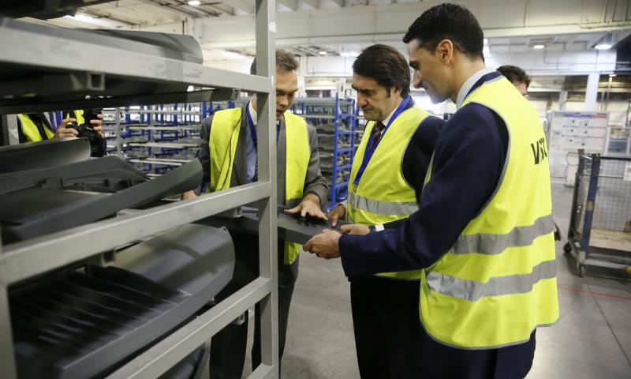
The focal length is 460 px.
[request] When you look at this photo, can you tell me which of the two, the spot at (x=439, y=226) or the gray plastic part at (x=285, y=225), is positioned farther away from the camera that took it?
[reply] gray plastic part at (x=285, y=225)
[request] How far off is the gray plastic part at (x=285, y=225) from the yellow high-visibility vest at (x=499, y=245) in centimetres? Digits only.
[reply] 53.4
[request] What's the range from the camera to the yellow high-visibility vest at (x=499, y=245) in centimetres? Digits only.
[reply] 101.8
